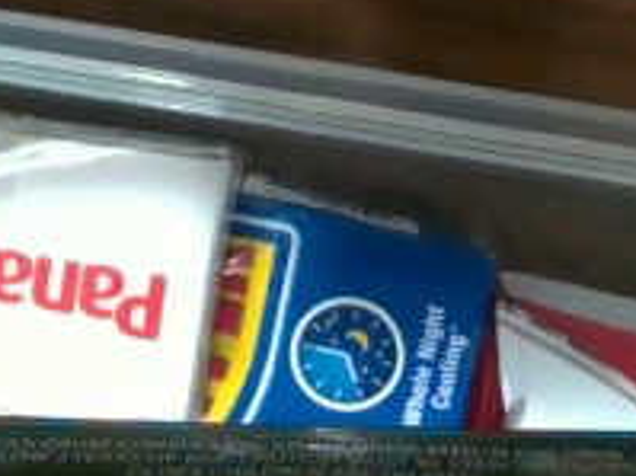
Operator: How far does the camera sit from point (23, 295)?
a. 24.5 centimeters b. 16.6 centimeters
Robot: b
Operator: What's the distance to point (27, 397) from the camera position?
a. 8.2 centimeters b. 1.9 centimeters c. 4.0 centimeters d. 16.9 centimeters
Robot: d
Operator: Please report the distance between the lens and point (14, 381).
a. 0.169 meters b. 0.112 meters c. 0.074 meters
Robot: a
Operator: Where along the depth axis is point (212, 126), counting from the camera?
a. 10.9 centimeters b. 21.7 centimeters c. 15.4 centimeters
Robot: b
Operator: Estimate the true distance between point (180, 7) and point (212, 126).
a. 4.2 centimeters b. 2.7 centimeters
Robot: b
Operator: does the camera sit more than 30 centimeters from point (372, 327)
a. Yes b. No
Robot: b
